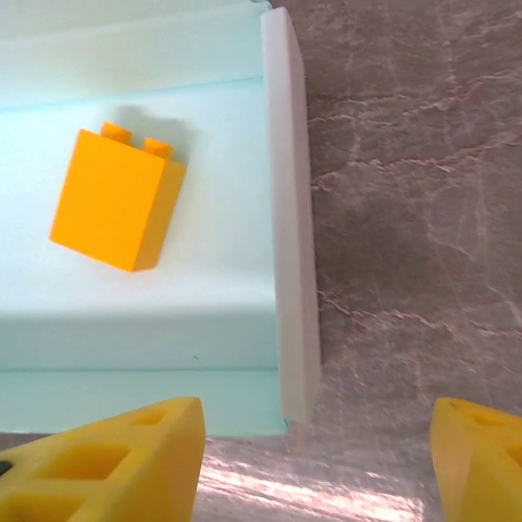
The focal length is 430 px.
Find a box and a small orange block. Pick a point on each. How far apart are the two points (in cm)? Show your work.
Box: at (76, 342), depth ≈ 15.9 cm
Small orange block: at (120, 193), depth ≈ 13.4 cm
Gap in the image plane ≈ 5.9 cm
Depth gap = 15.9 - 13.4 = 2.5 cm
Distance = sqrt(gap in the image plane^2 + depth gap^2) = sqrt(5.9^2 + 2.5^2) = 6.4 cm
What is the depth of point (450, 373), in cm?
13.9
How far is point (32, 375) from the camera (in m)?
0.159
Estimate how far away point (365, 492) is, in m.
0.145
